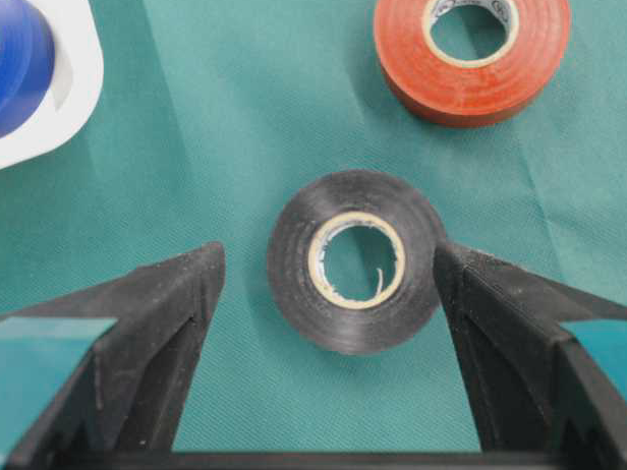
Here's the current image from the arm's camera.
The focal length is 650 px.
Between point (11, 349) and the orange roll, what's closest to the camera?
Answer:
point (11, 349)
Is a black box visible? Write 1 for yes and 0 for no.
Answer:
0
At what distance from the camera does point (595, 33) appear? Give it in mm.
Answer:
260 mm
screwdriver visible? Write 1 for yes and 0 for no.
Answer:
0
Find the black tape roll. Give the pixel, then the depth in mm.
Answer:
(295, 268), 247 mm
Where along the depth axis is point (149, 445), counting from the camera? Give it in mm.
Answer:
123 mm
